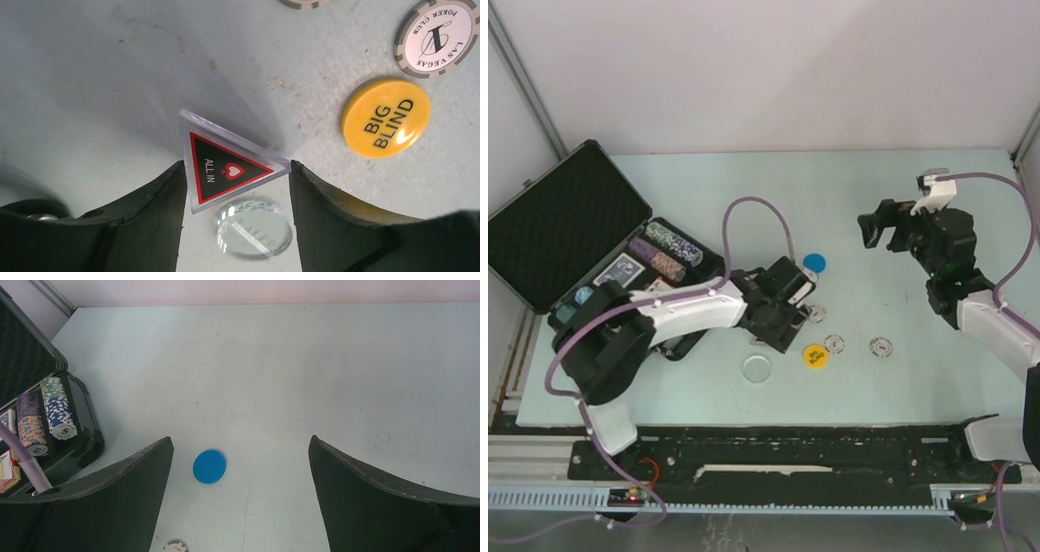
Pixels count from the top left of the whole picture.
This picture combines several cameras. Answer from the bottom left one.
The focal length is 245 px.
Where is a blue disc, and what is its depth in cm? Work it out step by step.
Position in the image: (209, 467)
Opposite edges: (193, 475), (226, 458)
Apparent size = √((226 - 193)² + (475 - 458)²) = 37 px
Real size ≈ 5.2 cm
Distance from the camera = focal length × real size / apparent size = 245 × 5.2 / 37 = 34.4 cm
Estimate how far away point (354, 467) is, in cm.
9.8
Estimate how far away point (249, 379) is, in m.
0.417
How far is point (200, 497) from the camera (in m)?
0.342
